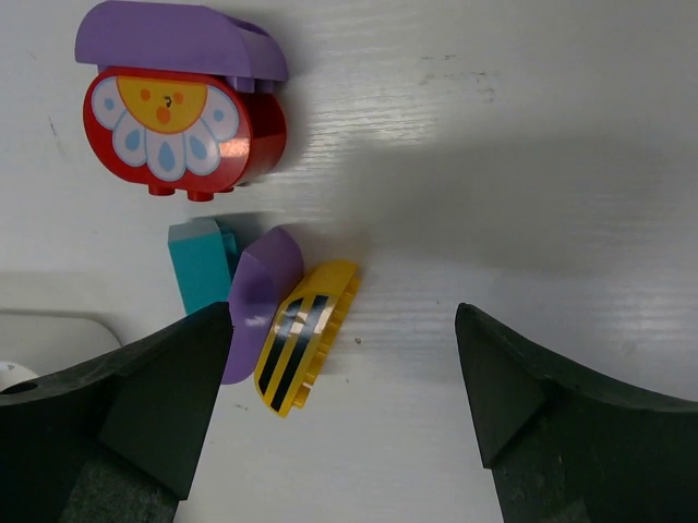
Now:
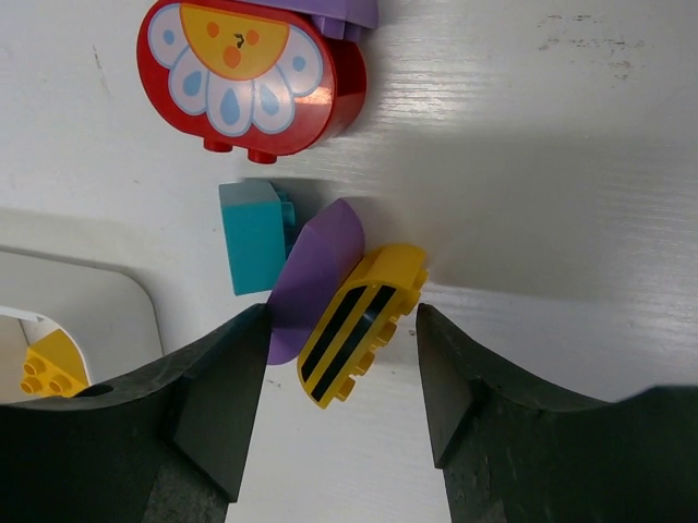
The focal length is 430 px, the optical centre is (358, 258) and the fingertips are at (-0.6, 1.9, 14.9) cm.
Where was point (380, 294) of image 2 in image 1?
[316, 303]
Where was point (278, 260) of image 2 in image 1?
[224, 286]
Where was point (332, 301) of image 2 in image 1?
[276, 316]
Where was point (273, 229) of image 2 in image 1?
[216, 258]
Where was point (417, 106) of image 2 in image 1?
[330, 140]
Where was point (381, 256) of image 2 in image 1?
[316, 272]
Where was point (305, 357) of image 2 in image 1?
[261, 371]
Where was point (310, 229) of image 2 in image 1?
[248, 254]
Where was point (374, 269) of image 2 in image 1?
[310, 283]
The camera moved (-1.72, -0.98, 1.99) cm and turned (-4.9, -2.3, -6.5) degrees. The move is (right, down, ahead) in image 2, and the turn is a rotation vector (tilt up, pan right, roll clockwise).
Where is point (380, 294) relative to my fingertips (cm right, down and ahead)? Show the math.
Match in image 1: (316, 303)
Lens distortion: small
Corrected for the turn = (316, 303) rotated by (4.9, 2.3, 6.5) degrees = (331, 262)
Parallax in x = 331 - 380 = -49 px
Pixels from centre = 331 - 358 = -27 px
Depth = (focal length * move right - pixels from centre * move ahead) / parallax = (430 * (-1.72) - (-27) * 1.99) / (-49) = (-739.6 - (-53.73)) / (-49) = -685.87 / (-49) = 14.0 cm
Right of the camera = (x - centre x) * depth / focal length = (380 - 358) * 14.0 / 430 = 0.7 cm
Down from the camera = (y - centre y) * depth / focal length = (294 - 258) * 14.0 / 430 = 1.2 cm
From the fingertips = (right, down, depth) - fingertips = (0.7, 1.2, 14.0) - (-0.6, 1.9, 14.9) = (1.3, -0.7, -0.9) cm
Between the fingers? maybe
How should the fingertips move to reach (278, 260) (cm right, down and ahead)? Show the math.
Match in image 1: (224, 286)
Lens distortion: small
Corrected for the turn = (224, 286) rotated by (4.9, 2.3, 6.5) degrees = (243, 235)
Parallax in x = 243 - 278 = -35 px
Pixels from centre = 243 - 358 = -115 px
Depth = (focal length * move right - pixels from centre * move ahead) / parallax = (430 * (-1.72) - (-115) * 1.99) / (-35) = (-739.6 - (-228.85)) / (-35) = -510.75 / (-35) = 14.6 cm
Right of the camera = (x - centre x) * depth / focal length = (278 - 358) * 14.6 / 430 = -2.7 cm
Down from the camera = (y - centre y) * depth / focal length = (260 - 258) * 14.6 / 430 = 0.1 cm
From the fingertips = (right, down, depth) - fingertips = (-2.7, 0.1, 14.6) - (-0.6, 1.9, 14.9) = (-2.1, -1.8, -0.3) cm
Between the fingers? maybe
